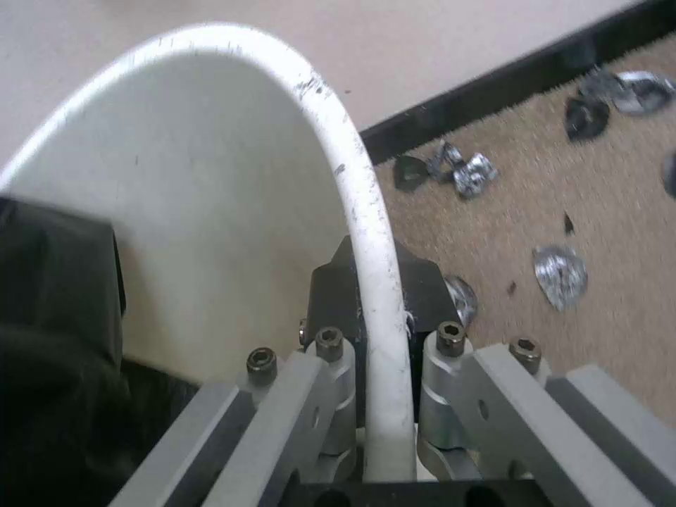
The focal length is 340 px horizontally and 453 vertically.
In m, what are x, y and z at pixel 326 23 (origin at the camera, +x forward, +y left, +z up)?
(0.400, 0.015, 0.203)

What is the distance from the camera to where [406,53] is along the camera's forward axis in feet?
1.423

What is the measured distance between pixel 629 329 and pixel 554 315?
0.067m

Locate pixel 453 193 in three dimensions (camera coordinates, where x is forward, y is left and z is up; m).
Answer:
(0.465, -0.156, 0.060)

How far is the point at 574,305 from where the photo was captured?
1.203 ft

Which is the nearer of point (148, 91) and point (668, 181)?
point (148, 91)

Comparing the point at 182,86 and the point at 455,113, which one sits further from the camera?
the point at 455,113

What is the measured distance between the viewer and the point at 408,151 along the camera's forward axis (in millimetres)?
516

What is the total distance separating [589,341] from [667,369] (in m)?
0.063

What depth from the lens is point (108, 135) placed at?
18.6cm

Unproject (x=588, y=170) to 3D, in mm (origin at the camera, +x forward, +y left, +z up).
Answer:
(410, -305, 75)

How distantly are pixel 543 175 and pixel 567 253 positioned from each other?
84mm

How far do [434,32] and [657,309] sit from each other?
0.333 m

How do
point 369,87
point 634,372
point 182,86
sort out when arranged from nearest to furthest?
point 182,86
point 634,372
point 369,87

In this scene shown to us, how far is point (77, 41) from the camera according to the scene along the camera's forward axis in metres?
0.371

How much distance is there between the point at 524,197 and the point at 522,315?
0.389 feet

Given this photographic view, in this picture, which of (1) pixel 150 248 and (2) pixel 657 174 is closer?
(1) pixel 150 248

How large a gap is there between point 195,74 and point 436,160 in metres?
0.391

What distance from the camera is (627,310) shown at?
349 millimetres

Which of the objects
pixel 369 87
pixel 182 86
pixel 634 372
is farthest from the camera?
pixel 369 87

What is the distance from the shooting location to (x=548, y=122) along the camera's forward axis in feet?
1.475

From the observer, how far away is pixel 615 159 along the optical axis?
404mm

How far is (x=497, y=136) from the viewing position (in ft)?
1.546
